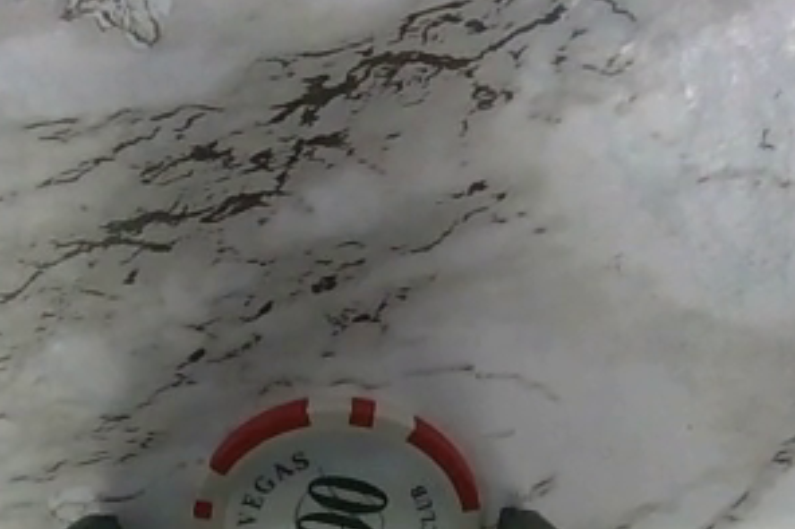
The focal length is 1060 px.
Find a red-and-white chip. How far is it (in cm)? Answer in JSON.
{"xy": [337, 514], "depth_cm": 15.0}
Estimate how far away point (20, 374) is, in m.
0.138
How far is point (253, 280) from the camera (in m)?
0.131
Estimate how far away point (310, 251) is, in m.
0.129
